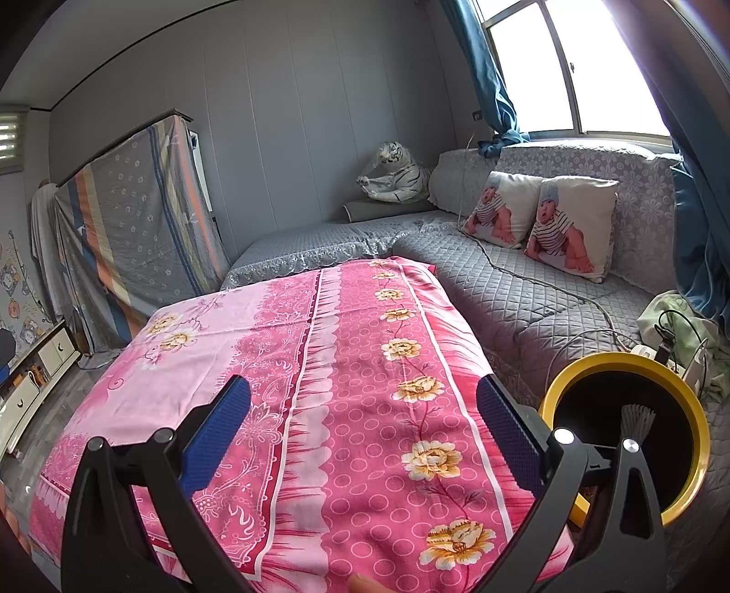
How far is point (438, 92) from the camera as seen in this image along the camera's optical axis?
2080 millimetres

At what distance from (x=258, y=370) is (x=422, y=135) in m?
2.520

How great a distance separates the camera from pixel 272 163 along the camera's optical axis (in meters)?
2.089

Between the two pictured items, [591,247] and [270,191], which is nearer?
[591,247]

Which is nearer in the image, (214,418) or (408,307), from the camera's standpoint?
(214,418)

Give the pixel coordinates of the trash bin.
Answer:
(684,434)

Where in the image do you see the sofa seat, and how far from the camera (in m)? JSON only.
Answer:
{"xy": [547, 301], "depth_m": 0.639}

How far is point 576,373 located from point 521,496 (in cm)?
20.9

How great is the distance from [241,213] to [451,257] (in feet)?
6.228

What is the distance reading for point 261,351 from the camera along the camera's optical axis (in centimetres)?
42.7

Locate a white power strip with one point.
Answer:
[648, 352]

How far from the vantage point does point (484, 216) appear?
1.218 m

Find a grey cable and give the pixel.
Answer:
[524, 278]

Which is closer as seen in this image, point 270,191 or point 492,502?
point 492,502

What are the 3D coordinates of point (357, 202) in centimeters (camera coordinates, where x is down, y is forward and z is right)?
(-73.7, 212.0, -5.4)

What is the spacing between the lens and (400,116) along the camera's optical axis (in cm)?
212.6

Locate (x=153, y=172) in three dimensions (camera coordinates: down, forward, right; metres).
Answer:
(-0.887, 1.431, -1.514)

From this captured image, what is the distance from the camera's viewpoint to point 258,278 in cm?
144.7

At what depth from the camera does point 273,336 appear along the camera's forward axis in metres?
0.460

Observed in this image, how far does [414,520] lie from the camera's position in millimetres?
156

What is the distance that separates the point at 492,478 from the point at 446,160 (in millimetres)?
2275
